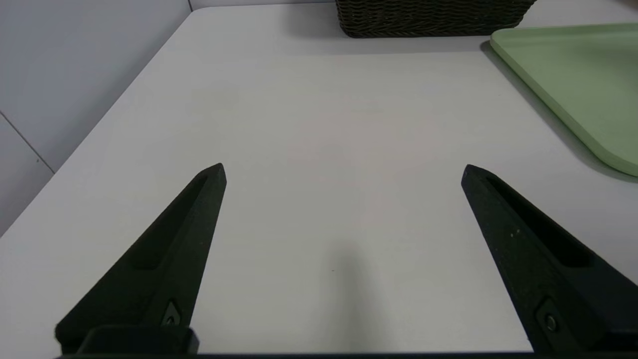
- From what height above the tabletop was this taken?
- 17.4 centimetres
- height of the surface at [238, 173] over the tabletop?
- 0.0 centimetres
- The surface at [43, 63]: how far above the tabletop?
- 6.0 centimetres
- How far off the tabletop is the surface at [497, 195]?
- 9.9 centimetres
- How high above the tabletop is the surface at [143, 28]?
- 2.6 centimetres
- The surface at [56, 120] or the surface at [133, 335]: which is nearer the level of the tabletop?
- The surface at [56, 120]
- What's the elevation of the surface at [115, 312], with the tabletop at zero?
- 11.3 centimetres
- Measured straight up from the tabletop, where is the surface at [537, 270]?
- 9.9 centimetres
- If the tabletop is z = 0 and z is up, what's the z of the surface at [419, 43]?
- 0.0 centimetres
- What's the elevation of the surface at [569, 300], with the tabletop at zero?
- 10.4 centimetres
